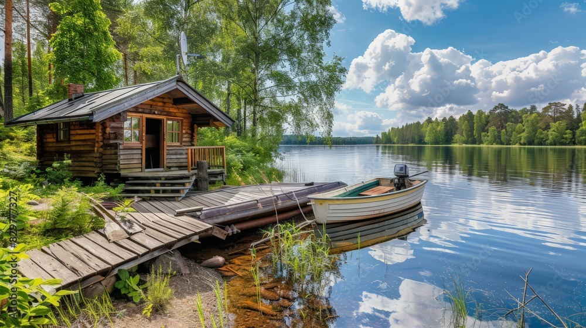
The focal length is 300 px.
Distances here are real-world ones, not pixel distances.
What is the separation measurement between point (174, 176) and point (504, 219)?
11.1 m

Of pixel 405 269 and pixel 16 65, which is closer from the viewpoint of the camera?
pixel 405 269

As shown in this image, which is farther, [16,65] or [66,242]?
[16,65]

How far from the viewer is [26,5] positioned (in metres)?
21.4

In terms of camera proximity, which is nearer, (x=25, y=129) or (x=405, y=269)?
(x=405, y=269)

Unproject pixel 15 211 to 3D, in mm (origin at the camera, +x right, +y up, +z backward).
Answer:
(-3744, -644, -4055)

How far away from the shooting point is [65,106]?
10781 mm

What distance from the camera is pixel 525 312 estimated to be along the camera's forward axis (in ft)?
15.7

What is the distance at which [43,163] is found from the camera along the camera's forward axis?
37.5ft

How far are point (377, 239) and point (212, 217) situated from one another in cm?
465

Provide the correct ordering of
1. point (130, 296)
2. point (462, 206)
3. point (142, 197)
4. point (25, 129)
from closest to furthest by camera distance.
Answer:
point (130, 296), point (142, 197), point (462, 206), point (25, 129)

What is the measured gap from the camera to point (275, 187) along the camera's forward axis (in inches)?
432

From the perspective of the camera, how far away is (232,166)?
1389 centimetres

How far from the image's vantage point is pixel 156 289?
4.40 metres

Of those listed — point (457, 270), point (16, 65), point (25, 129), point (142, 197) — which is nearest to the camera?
point (457, 270)

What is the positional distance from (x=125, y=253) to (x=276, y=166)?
14.4 meters

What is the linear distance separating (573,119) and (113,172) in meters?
83.3

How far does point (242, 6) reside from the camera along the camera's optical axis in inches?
687

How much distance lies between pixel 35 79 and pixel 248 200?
139 feet

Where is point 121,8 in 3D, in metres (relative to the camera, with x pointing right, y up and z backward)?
(-11.89, 10.76, -20.78)

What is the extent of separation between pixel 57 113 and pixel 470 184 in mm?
20182

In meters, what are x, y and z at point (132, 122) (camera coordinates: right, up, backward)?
(-5.47, 1.41, -10.26)

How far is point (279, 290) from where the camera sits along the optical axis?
5.17m
